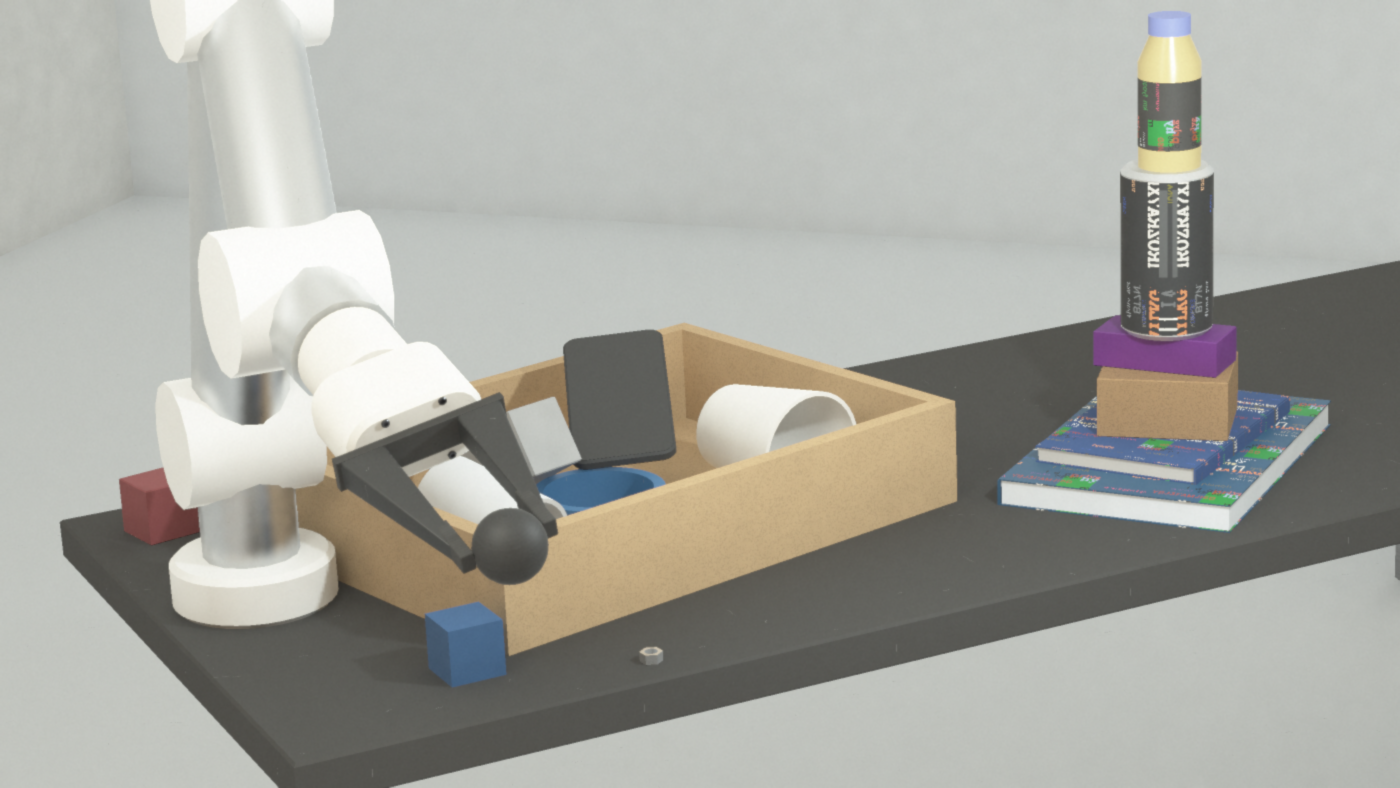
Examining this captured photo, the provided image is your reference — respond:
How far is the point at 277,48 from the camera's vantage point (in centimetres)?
184.1

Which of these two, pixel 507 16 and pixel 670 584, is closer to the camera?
pixel 670 584

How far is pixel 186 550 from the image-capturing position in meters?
2.098

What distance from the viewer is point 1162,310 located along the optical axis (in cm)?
221.6

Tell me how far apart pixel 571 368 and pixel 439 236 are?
145.00 inches

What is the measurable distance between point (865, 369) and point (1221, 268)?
3.015 metres

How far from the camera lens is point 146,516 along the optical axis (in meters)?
2.208

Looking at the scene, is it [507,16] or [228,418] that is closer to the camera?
[228,418]

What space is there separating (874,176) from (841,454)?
362.9 cm

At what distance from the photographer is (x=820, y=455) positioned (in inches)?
83.83

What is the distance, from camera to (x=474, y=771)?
3.557 m

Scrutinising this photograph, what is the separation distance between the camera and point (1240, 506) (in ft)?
7.094

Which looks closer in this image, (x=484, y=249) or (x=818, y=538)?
(x=818, y=538)

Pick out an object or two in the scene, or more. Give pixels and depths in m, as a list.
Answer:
- cube [154, 509]: 2.207 m
- bottle [1169, 96]: 2.179 m

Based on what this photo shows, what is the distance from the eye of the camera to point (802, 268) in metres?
5.571

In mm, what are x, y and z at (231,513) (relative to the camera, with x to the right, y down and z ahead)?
(-308, 79, 2048)

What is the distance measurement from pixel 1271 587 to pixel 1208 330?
1806mm

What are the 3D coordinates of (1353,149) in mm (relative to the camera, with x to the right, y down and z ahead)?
(1133, -424, 5397)
